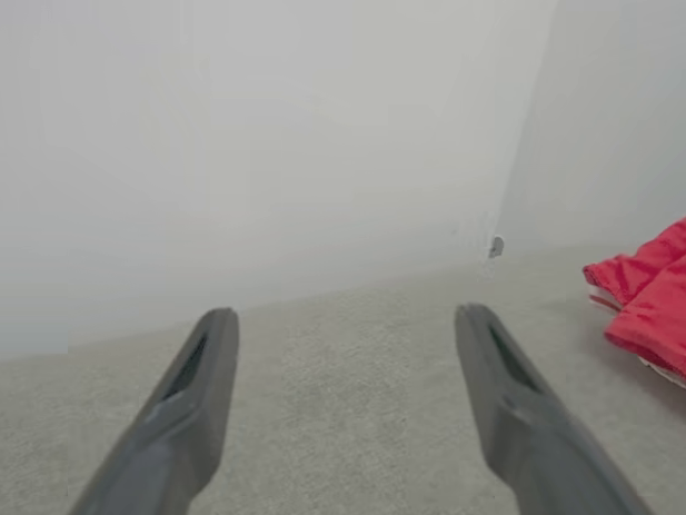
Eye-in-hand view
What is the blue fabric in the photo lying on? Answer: The fabric is red, not blue, and it lies on a grey surface.
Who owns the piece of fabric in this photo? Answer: Can't tell from the photo
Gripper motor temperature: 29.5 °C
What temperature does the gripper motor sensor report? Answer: 29.5 °C
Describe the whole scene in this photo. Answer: Two dark grey gripper fingers reach in from the bottom over a mottled grey surface. Pale walls meet in a corner behind it, with a small greyish object near the corner. A bundle of red fabric with some white at its edges is partly in view on the right.
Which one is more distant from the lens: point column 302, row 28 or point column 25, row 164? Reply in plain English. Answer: The farther one is point column 302, row 28.
